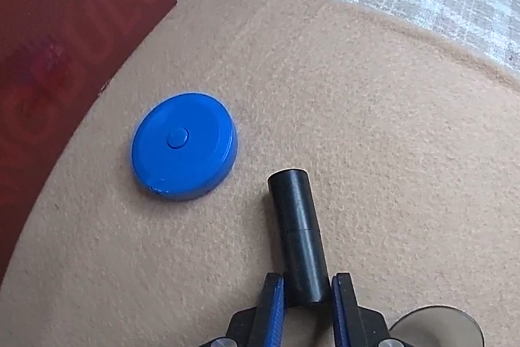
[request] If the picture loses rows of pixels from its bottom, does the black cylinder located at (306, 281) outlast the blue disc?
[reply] no
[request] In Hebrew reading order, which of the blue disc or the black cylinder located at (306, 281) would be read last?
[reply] the blue disc
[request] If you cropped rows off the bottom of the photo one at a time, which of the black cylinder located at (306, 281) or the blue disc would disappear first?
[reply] the black cylinder
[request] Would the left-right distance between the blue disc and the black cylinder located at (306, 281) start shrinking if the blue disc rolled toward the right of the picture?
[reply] yes
